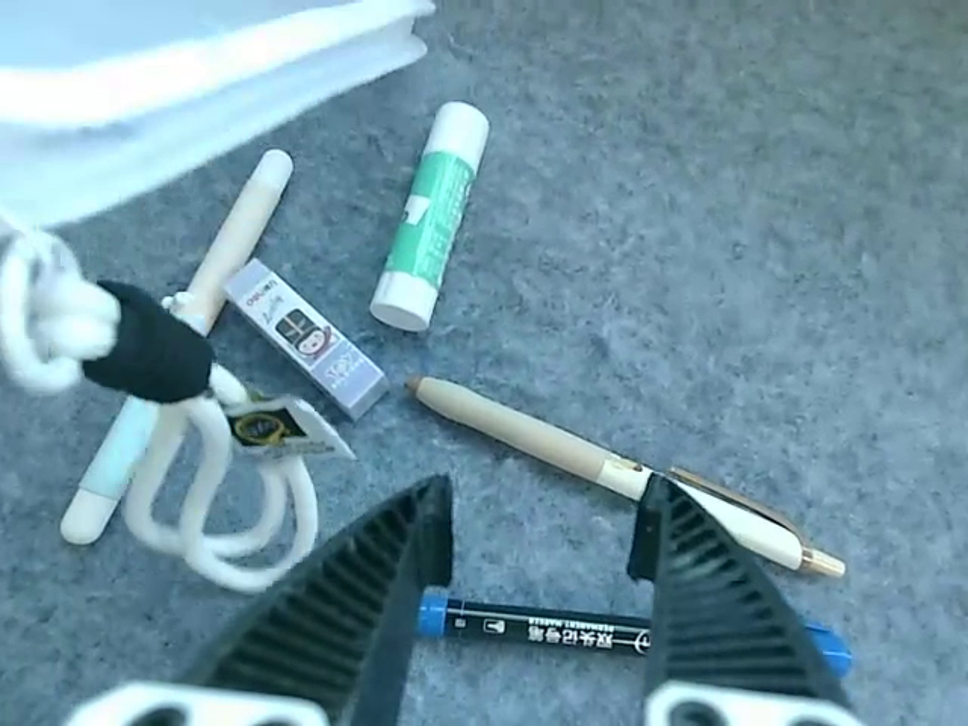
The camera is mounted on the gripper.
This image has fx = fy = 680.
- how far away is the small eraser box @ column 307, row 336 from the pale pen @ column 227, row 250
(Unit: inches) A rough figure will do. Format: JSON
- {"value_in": 2}
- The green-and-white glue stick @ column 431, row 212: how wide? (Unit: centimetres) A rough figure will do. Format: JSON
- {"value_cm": 2}
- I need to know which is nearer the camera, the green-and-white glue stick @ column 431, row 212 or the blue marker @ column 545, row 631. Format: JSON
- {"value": "blue marker"}
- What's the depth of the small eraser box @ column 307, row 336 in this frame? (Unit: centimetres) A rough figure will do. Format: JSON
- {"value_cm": 21}
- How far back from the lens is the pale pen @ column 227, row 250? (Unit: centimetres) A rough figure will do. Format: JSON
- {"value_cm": 23}
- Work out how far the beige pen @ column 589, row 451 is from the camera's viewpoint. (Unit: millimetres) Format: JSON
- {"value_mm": 211}
